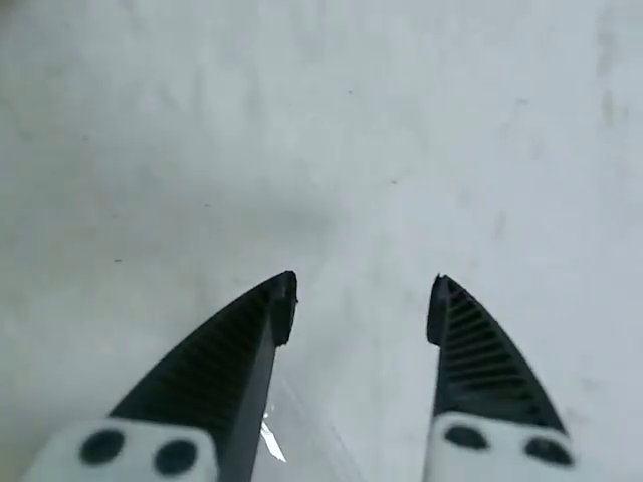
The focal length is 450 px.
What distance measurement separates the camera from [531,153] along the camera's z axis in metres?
0.183

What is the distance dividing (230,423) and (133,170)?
116 millimetres

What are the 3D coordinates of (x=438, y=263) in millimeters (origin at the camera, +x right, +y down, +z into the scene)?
(44, 9, 185)

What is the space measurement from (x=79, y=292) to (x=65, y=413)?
47 mm

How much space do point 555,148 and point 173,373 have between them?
0.543ft

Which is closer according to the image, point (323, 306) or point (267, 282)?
point (267, 282)

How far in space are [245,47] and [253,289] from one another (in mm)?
95

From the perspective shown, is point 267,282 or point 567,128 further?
point 567,128

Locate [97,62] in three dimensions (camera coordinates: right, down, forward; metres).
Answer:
(-0.083, -0.064, 0.162)

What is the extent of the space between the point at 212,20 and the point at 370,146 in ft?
0.240

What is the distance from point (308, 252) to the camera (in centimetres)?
17.8

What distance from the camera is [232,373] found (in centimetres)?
9.6

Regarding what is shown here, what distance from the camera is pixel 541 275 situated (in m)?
0.188

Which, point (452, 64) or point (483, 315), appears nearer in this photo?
point (483, 315)

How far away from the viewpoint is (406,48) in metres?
0.174

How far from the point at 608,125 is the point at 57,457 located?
20.9 centimetres

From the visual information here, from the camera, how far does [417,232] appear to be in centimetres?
18.2

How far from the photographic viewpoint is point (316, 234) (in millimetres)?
177

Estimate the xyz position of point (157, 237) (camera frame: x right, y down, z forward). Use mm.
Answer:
(-65, -1, 171)

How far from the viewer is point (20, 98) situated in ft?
0.522

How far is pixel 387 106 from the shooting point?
176mm
